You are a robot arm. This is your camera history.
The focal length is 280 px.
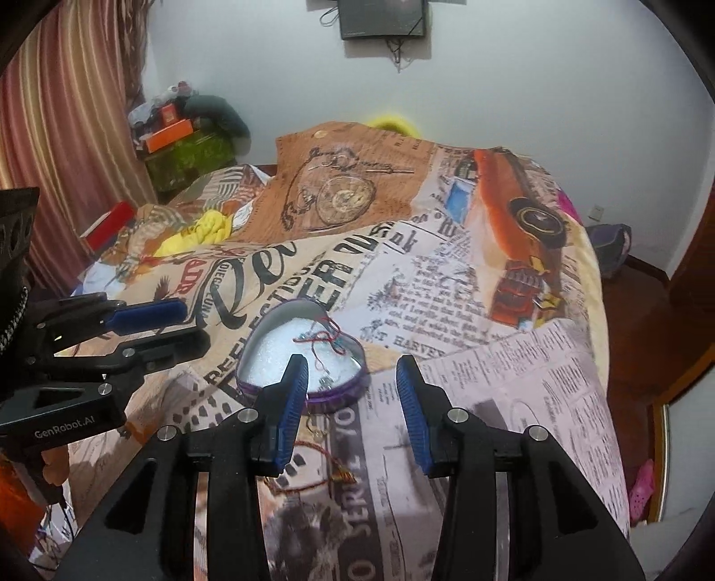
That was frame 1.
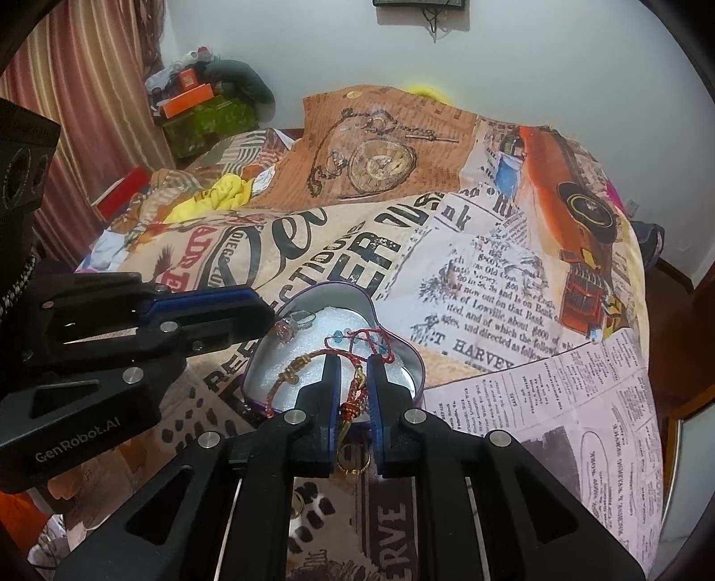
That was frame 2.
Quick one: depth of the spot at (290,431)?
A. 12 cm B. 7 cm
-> B
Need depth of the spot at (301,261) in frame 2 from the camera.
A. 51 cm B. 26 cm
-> B
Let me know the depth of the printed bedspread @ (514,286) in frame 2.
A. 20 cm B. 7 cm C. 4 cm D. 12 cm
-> A
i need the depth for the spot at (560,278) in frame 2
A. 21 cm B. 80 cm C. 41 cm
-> A
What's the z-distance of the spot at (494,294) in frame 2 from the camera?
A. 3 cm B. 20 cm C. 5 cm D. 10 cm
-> B
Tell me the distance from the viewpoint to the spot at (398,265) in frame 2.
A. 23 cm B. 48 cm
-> A
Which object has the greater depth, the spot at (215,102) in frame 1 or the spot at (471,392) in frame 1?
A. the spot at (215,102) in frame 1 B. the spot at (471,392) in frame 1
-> A
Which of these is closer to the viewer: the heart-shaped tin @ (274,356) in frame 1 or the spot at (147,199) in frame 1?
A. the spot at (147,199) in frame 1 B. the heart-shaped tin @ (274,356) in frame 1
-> B
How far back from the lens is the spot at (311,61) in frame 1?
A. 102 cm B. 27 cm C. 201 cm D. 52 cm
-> A
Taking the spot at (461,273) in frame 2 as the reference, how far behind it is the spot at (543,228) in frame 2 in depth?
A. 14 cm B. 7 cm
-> A
